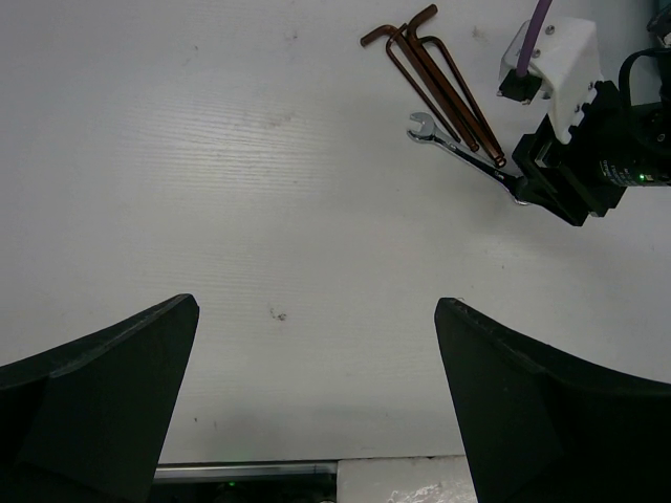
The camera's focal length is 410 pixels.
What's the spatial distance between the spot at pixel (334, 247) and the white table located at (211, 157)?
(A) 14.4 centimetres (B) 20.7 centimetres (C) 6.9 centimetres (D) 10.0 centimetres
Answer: (A) 14.4 centimetres
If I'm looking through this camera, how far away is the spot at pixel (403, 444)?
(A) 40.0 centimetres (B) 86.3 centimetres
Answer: (A) 40.0 centimetres
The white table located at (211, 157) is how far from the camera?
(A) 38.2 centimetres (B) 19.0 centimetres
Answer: (A) 38.2 centimetres
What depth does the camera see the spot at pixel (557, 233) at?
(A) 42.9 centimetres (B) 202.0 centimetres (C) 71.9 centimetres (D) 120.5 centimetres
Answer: (A) 42.9 centimetres
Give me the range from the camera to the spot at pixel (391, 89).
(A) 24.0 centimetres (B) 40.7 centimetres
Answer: (B) 40.7 centimetres
